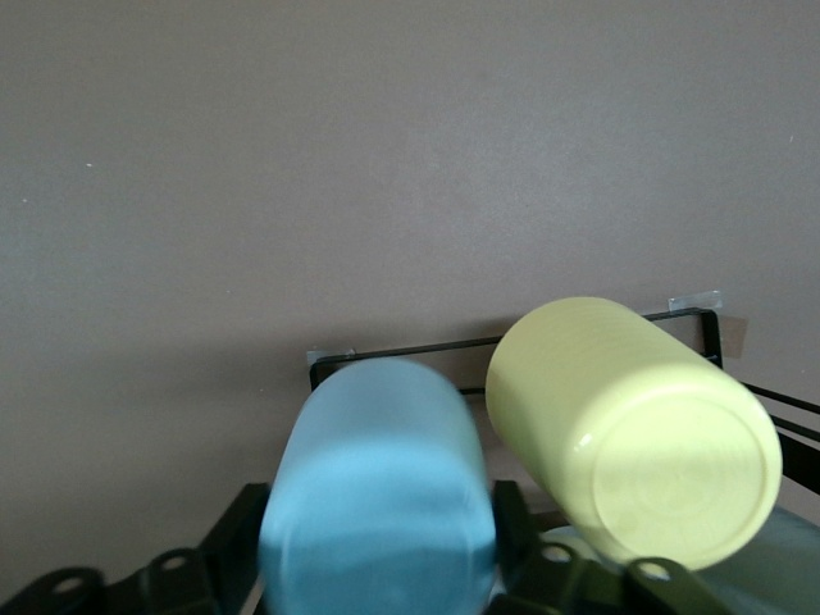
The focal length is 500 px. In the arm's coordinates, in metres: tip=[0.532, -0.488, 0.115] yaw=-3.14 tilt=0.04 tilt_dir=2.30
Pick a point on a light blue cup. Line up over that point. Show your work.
Light blue cup: pixel (377, 493)
Spot straight below the gripper: (382, 500)
Gap right in the picture ~ 0.001 m
Gap up in the picture ~ 0.023 m
Picture right, in the arm's axes = (cos(yaw), sin(yaw)) = (cos(-3.14), sin(-3.14)) = (-1.000, -0.002)
Picture up, in the arm's axes = (-sin(yaw), cos(yaw)) = (0.002, -1.000)
Move = gap right * picture right + gap up * picture up = 0.001 * (-1.000, -0.002) + 0.023 * (0.002, -1.000) = (-0.001, -0.023) m
New position = tip + move = (0.532, -0.488) + (-0.001, -0.023) = (0.531, -0.511) m
Length of the move = sqrt((-0.001)**2 + (-0.023)**2) = 0.023 m
Lined up before the move (within 0.02 m)? 0.023 >= 0.02, so no
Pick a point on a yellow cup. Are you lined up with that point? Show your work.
Yellow cup: pixel (634, 428)
Spot straight below the gripper: (382, 500)
Gap right in the picture ~ 0.068 m
Gap up in the picture ~ 0.034 m
Picture right, in the arm's axes = (cos(yaw), sin(yaw)) = (cos(-3.14), sin(-3.14)) = (-1.000, -0.002)
Picture up, in the arm's axes = (-sin(yaw), cos(yaw)) = (0.002, -1.000)
Move = gap right * picture right + gap up * picture up = 0.068 * (-1.000, -0.002) + 0.034 * (0.002, -1.000) = (-0.068, -0.034) m
New position = tip + move = (0.532, -0.488) + (-0.068, -0.034) = (0.464, -0.522) m
Length of the move = sqrt((-0.068)**2 + (-0.034)**2) = 0.076 m
Lined up (within 0.02 m)? 0.076 >= 0.02, so no
